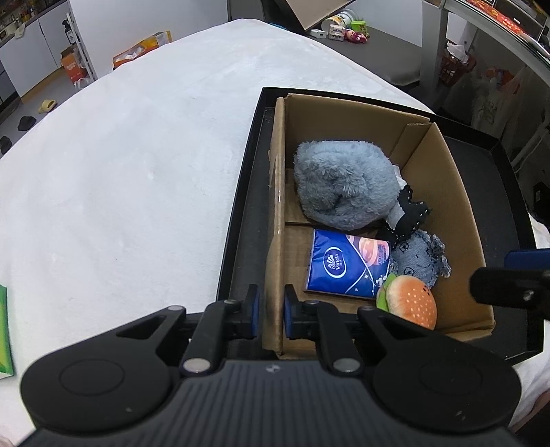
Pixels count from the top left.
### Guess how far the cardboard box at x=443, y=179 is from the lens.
Estimated at 18.1 centimetres.

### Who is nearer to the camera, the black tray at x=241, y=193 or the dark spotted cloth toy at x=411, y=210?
Going with the dark spotted cloth toy.

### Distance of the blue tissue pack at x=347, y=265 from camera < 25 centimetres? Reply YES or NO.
YES

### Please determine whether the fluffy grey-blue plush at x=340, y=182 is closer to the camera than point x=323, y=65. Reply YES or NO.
YES

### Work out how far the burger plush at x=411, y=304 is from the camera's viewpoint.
Approximately 15.8 centimetres.

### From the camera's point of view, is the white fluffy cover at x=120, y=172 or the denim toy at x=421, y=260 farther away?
My answer is the white fluffy cover.

